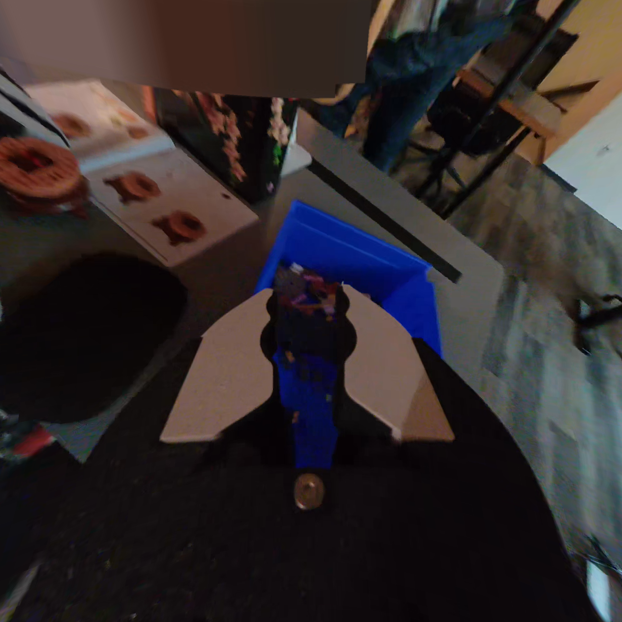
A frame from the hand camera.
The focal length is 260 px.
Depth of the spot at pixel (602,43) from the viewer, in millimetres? 2942 mm.
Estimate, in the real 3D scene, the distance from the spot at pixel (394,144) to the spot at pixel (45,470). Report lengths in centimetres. 142.2 cm.
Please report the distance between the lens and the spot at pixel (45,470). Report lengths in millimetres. 265 mm.
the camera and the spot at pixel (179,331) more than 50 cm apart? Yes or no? No.
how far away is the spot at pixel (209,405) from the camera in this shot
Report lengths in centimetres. 6.9 cm.
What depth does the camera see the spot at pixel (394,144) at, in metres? 1.160 m.
